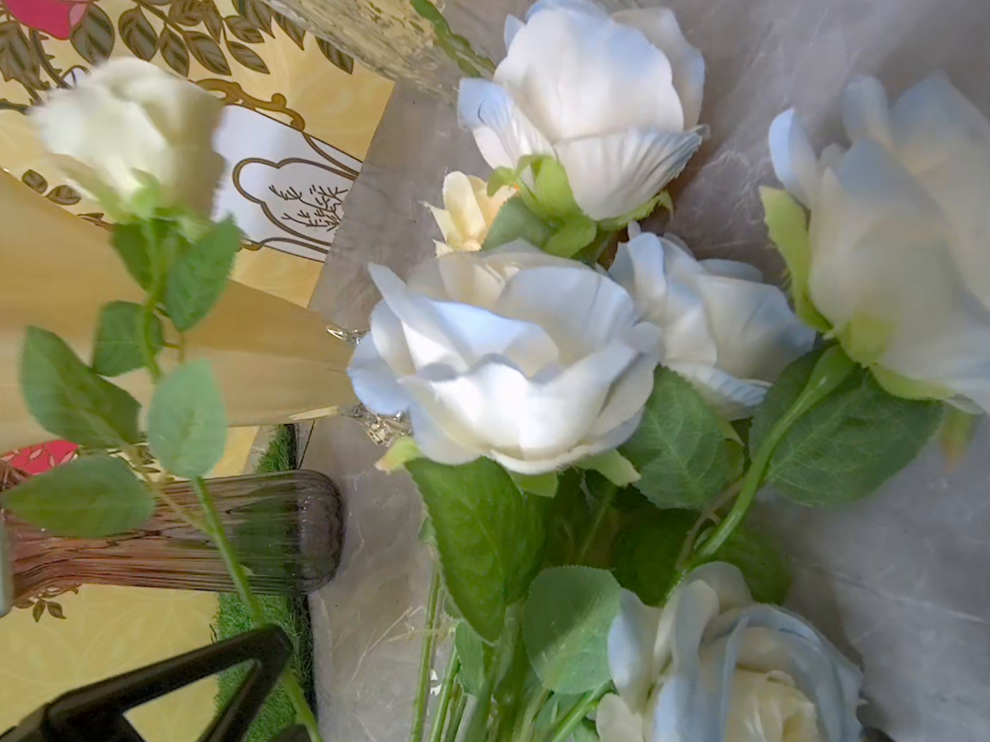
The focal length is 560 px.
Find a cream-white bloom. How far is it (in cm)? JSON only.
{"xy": [590, 98], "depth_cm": 16.9}
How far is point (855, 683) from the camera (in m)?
0.146
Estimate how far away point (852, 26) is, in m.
0.184
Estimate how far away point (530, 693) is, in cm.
16.9
